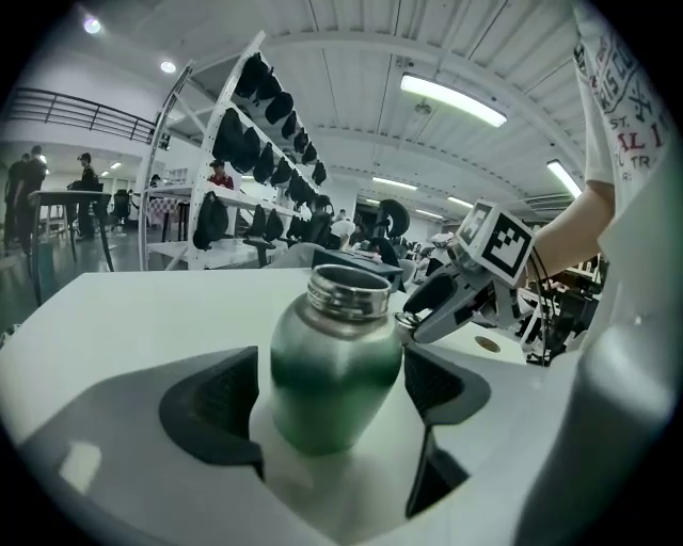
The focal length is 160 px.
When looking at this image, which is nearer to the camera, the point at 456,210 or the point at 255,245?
the point at 255,245

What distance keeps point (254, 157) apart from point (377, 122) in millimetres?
2663

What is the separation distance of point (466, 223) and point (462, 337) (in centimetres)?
23.3

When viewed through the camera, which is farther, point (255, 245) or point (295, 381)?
point (255, 245)

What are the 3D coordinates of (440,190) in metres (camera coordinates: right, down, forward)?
(3.062, -2.368, 4.061)

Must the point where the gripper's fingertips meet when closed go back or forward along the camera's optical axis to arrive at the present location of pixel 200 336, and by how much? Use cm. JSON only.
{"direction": "forward", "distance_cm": 3.6}

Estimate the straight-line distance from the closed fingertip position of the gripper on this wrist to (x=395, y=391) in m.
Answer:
0.091

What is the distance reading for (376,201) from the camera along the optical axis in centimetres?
444.2

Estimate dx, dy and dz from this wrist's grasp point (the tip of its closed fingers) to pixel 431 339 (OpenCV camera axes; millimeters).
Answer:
(116, 40, 76)

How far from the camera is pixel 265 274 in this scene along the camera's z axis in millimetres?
397

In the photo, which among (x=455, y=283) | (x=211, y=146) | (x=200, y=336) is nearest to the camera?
(x=200, y=336)

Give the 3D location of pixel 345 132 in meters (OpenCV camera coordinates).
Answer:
(0.146, -2.673, 2.587)

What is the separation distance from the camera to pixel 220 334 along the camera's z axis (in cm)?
16.2

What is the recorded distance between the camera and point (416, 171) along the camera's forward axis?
11.691 feet

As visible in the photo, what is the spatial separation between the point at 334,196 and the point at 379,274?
469.2 centimetres

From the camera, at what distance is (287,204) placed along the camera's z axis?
5.268ft

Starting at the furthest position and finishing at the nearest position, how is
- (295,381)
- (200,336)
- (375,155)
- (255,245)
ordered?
(375,155), (255,245), (200,336), (295,381)

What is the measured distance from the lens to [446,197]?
161.10 inches

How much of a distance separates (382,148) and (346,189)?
1682mm

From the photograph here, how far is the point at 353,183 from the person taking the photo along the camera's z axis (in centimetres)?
437.9

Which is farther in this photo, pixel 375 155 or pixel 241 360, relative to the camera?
pixel 375 155

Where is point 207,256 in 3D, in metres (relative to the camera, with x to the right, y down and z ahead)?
(-0.638, -0.063, 0.663)

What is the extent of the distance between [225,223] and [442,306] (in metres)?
0.856

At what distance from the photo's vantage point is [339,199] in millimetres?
4539

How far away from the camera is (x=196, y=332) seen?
15.0 cm

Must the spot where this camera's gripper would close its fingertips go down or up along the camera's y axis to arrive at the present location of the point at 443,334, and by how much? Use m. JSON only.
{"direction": "down", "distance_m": 0.031}

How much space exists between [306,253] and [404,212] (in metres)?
0.664
